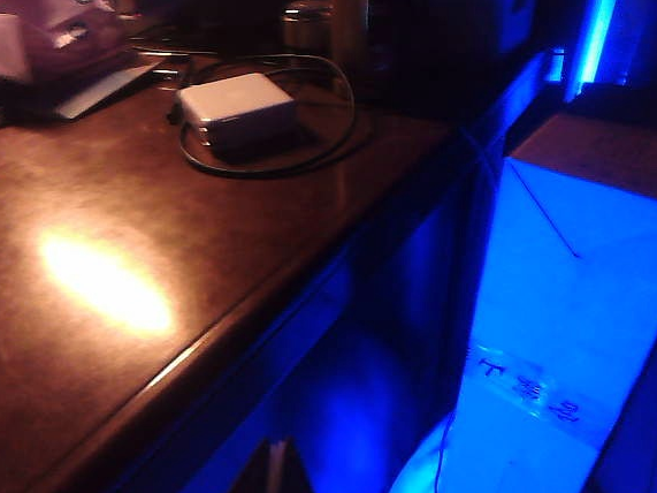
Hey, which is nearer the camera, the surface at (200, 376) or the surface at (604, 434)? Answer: the surface at (200, 376)
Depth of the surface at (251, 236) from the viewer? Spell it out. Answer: thirty-three centimetres
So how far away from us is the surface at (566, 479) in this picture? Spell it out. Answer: forty-four centimetres
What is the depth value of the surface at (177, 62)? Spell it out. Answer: sixty centimetres
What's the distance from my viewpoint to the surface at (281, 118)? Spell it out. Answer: forty-three centimetres
